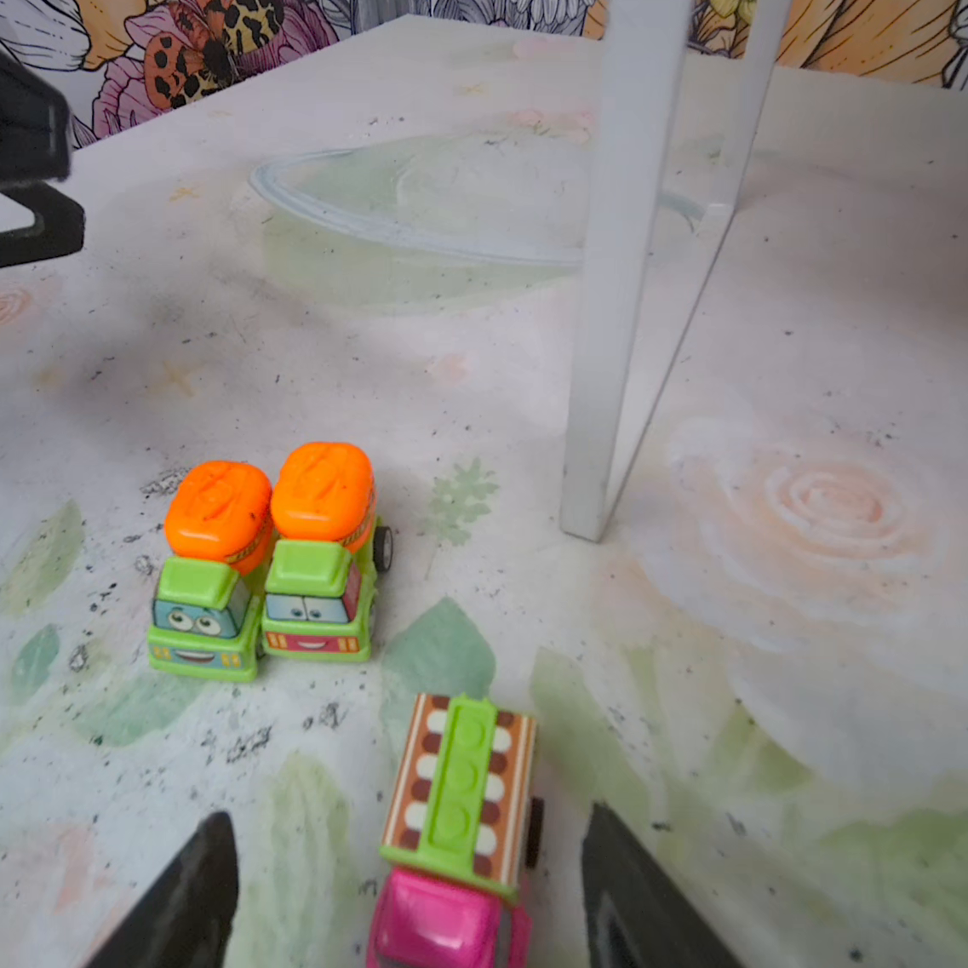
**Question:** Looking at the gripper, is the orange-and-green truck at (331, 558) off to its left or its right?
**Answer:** left

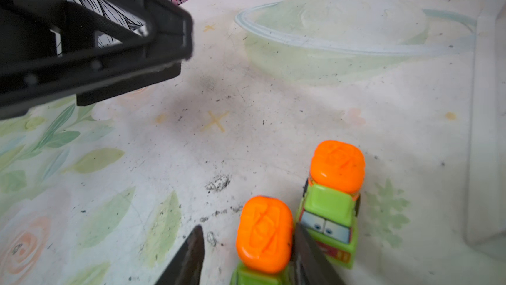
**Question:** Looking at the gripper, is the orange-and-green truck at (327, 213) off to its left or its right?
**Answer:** right

